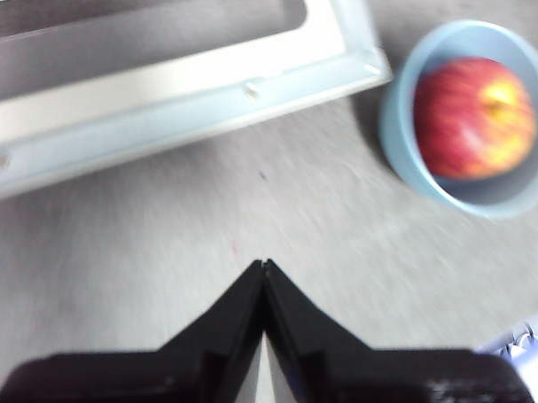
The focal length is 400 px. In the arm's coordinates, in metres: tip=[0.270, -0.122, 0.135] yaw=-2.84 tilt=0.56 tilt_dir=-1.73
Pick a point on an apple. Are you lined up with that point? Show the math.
Apple: pixel (475, 123)
Going straight down, the gripper lands at: (209, 268)
Gap right in the image ≈ 0.147 m
Gap up in the image ≈ 0.083 m
Image right, in the arm's axes = (cos(yaw), sin(yaw)) = (cos(-2.84), sin(-2.84)) = (-0.955, -0.297)
Image up, in the arm's axes = (-sin(yaw), cos(yaw)) = (0.297, -0.955)
Move = gap right * image right + gap up * image up = 0.147 * (-0.955, -0.297) + 0.083 * (0.297, -0.955) = (-0.116, -0.123) m
Goal = tip + move = (0.270, -0.122) + (-0.116, -0.123) = (0.154, -0.245) m
Distance to move = sqrt((-0.116)^2 + (-0.123)^2) = 0.169 m
Lined up (within 0.02 m)? 0.169 >= 0.02, so no
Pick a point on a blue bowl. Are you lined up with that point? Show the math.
Blue bowl: pixel (505, 195)
Going straight down, the gripper lands at: (209, 268)
Gap right in the image ≈ 0.180 m
Gap up in the image ≈ 0.043 m
Image right, in the arm's axes = (cos(yaw), sin(yaw)) = (cos(-2.84), sin(-2.84)) = (-0.955, -0.297)
Image up, in the arm's axes = (-sin(yaw), cos(yaw)) = (0.297, -0.955)
Move = gap right * image right + gap up * image up = 0.180 * (-0.955, -0.297) + 0.043 * (0.297, -0.955) = (-0.159, -0.095) m
Goal = tip + move = (0.270, -0.122) + (-0.159, -0.095) = (0.111, -0.217) m
Distance to move = sqrt((-0.159)^2 + (-0.095)^2) = 0.185 m
Lined up (within 0.02 m)? 0.185 >= 0.02, so no
